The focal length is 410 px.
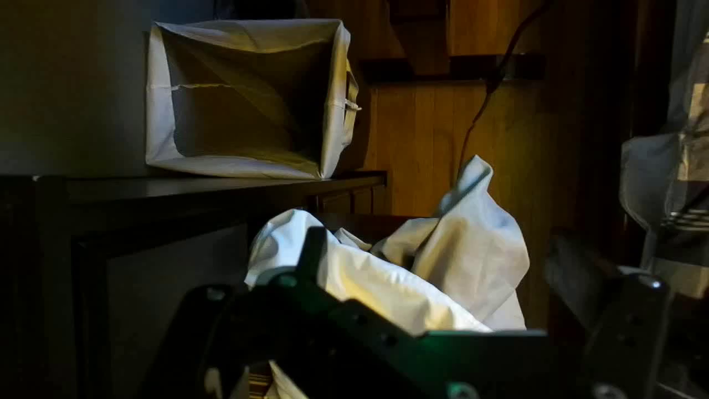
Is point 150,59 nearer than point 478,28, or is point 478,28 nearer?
point 150,59

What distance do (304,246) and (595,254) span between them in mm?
96

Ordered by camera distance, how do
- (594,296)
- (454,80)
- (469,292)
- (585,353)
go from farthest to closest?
(454,80) > (469,292) > (594,296) > (585,353)

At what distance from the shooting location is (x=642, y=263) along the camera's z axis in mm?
772

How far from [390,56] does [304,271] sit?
1.298 m

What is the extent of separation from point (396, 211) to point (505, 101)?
51.1cm

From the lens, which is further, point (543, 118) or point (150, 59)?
point (543, 118)

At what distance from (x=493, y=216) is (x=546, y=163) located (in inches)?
40.30

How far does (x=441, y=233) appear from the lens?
0.398m

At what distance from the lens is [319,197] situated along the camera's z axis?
26.58 inches

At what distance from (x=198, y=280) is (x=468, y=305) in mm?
252

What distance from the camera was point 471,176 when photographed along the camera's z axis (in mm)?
440

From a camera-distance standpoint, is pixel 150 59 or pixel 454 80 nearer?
pixel 150 59

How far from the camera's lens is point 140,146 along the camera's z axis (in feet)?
3.183

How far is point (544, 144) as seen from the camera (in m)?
1.301

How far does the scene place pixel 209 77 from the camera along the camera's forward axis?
108.0cm

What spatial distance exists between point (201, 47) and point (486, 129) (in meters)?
0.885

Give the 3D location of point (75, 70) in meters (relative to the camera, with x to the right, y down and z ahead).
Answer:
(-0.557, -0.258, 0.804)

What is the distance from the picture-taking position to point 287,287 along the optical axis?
112 millimetres

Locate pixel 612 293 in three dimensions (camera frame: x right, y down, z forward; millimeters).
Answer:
(70, 26, 112)

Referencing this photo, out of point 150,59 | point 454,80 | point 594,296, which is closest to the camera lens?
point 594,296

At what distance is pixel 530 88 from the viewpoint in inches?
50.94

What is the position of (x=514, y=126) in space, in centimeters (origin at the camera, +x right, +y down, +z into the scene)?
(50.7, -24.3, 131.7)
